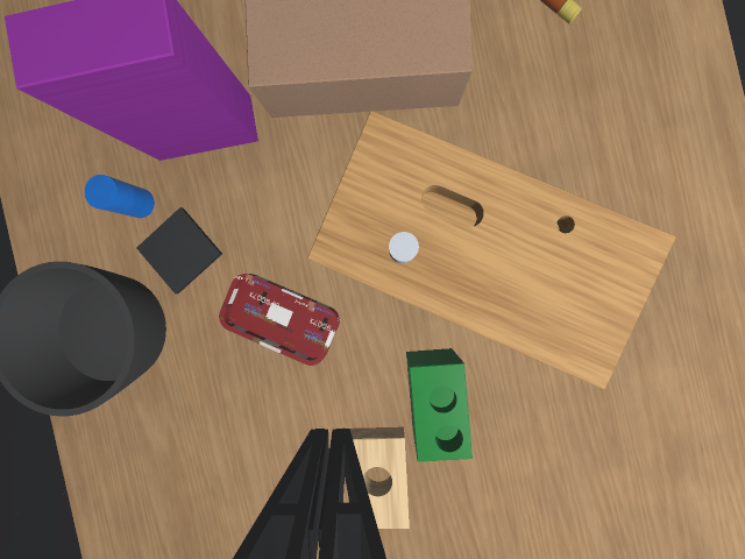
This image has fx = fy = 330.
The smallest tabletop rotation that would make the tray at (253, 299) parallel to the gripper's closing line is 23 degrees.
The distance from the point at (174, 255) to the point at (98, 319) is 0.083m.
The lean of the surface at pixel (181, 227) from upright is 90 degrees.
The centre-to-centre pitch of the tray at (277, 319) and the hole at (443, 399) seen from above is 0.134m.
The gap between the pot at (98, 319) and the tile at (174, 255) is 0.015m.
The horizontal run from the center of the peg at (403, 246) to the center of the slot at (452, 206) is 0.042m.
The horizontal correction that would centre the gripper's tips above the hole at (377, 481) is 0.109m.
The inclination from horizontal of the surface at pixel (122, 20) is 0 degrees.
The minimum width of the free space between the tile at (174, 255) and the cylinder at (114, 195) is 0.016m.
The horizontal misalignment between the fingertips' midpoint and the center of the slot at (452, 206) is 0.108m.
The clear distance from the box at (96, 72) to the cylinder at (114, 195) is 0.027m.
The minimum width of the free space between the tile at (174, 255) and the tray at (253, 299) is 0.026m.
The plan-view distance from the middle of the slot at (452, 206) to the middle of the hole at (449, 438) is 0.154m.
